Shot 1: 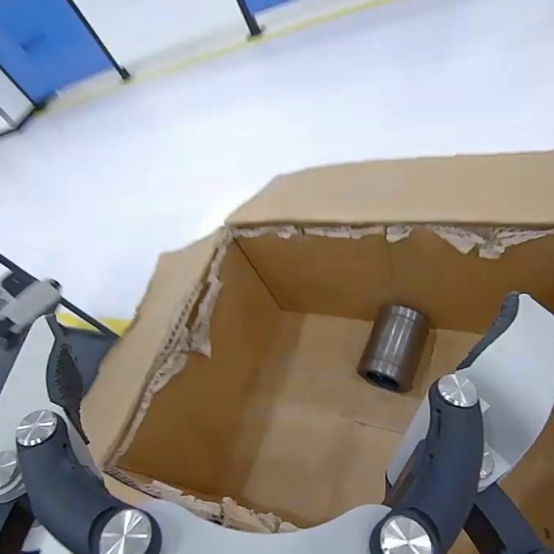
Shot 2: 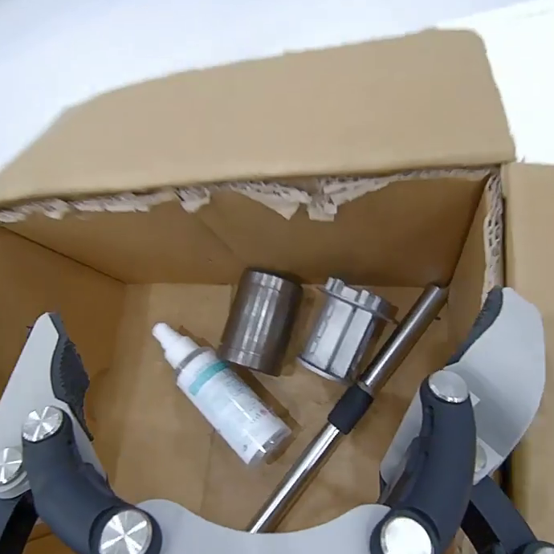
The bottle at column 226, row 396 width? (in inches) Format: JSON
{"value_in": 1.5}

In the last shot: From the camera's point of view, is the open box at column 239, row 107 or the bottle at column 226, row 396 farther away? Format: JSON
{"value": "bottle"}

